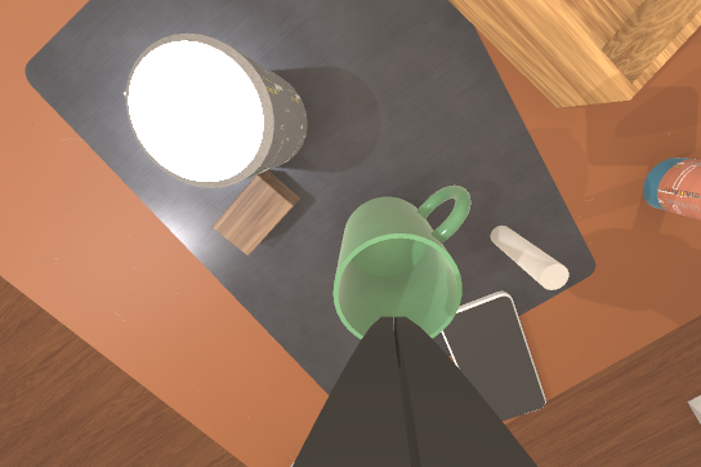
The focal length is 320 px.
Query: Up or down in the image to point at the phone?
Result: Down.
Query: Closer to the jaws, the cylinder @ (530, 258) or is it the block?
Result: The cylinder.
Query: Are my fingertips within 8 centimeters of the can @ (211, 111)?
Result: No.
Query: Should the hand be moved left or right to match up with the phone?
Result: Right.
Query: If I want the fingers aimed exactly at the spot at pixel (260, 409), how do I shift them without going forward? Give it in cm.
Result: 13.7 centimeters left, then 21.5 centimeters down.
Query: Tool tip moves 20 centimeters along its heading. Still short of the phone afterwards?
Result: No.
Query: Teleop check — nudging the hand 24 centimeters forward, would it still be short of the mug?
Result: No.
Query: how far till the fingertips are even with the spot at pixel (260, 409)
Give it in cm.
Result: 15.0 centimeters.
